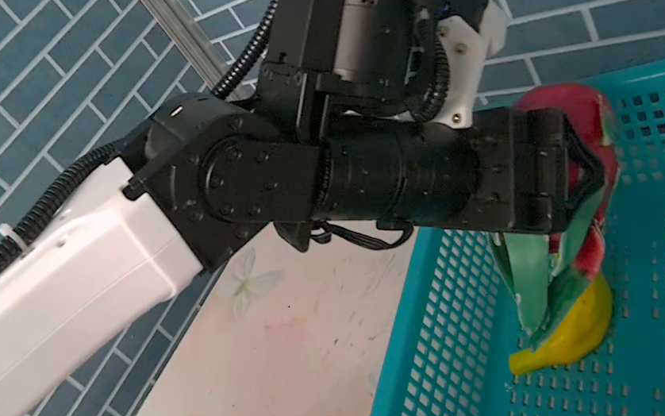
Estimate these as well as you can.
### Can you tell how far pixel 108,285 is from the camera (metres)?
From the lens, pixel 108,285 is about 0.209 metres away.

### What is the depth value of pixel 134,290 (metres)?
The estimated depth of pixel 134,290 from the camera is 0.216 metres.

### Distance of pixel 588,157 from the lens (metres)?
From the lens, pixel 588,157 is about 0.359 metres away.

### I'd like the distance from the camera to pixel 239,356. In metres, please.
Pixel 239,356 has a depth from the camera of 0.665 metres.

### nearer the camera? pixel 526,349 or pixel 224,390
Measured from the camera, the closer of pixel 526,349 and pixel 224,390 is pixel 526,349.

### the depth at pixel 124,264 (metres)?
In this image, the depth of pixel 124,264 is roughly 0.209 metres.

